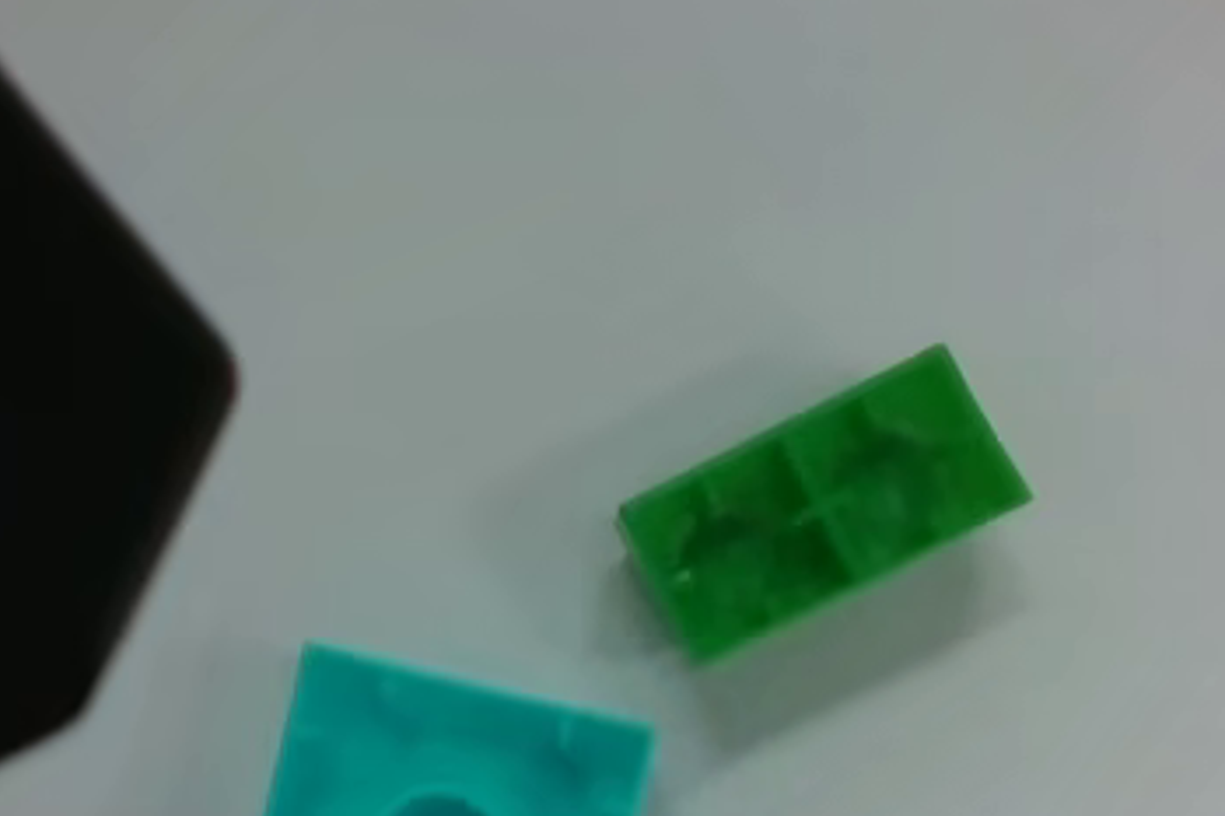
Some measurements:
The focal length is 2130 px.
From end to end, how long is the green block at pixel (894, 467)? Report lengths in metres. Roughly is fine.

0.03 metres

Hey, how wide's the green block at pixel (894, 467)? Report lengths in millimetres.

15 millimetres

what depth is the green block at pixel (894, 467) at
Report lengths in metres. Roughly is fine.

0.19 metres

